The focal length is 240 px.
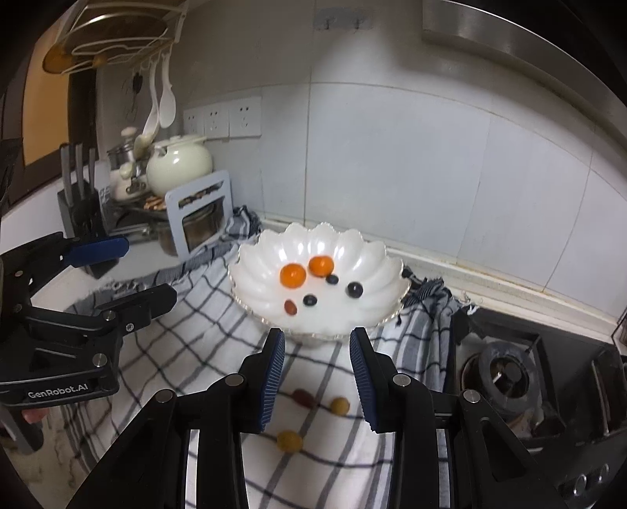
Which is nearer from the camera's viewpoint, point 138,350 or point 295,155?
point 138,350

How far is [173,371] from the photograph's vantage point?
267 mm

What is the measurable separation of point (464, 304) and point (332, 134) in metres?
0.407

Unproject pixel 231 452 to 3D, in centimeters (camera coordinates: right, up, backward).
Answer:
(-2.2, -4.7, -4.6)

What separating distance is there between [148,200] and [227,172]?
0.202 metres

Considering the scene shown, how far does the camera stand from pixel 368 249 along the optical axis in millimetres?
457

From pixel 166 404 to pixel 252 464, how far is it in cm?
20.8

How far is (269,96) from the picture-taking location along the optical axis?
0.391 m

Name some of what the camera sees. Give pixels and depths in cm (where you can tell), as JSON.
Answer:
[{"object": "reddish fruit", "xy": [303, 397], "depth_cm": 26.1}, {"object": "checked cloth", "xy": [188, 345], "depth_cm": 30.8}, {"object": "gas hob", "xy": [509, 376], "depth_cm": 21.9}, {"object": "white scalloped bowl", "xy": [352, 250], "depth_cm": 47.1}, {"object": "reddish-brown fruit", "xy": [290, 307], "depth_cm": 36.2}, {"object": "black knife block", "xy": [80, 211]}]

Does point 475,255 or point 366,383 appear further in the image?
point 475,255

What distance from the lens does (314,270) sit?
43.2 cm

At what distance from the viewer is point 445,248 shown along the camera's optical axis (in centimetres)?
43.7

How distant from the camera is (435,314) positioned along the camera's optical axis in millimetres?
348

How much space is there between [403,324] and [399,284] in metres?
0.066

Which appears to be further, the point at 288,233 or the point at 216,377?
the point at 288,233

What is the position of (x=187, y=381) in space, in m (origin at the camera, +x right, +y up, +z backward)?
(-0.171, -0.148, -0.259)

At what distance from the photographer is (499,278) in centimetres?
41.3

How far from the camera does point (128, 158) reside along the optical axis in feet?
1.384
